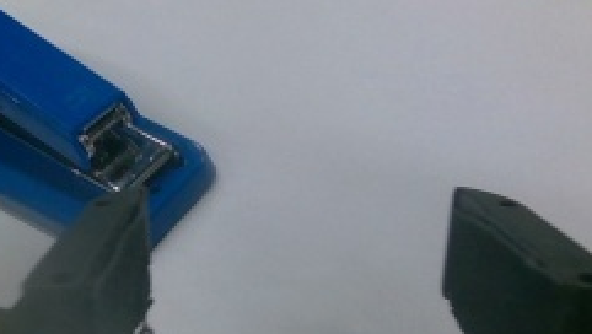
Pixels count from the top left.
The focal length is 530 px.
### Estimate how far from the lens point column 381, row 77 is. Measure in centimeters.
21.5

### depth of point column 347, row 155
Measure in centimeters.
18.5

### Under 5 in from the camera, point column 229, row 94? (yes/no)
no

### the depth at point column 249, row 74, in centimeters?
22.0

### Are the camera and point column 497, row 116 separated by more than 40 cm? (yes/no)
no

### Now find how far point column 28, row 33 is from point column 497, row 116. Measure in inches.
6.3

